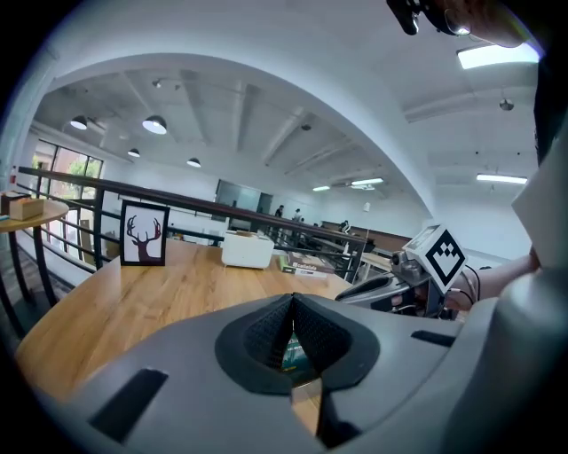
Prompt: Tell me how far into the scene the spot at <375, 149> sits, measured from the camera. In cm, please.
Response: ~138 cm

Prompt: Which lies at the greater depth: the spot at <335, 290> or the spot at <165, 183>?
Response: the spot at <165, 183>

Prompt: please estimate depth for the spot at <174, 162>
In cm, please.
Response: ~421 cm

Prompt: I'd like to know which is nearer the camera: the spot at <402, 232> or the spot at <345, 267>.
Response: the spot at <345, 267>

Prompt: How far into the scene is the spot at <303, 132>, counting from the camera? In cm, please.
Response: ~334 cm

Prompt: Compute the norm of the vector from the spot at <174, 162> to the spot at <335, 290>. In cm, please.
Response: ~674 cm

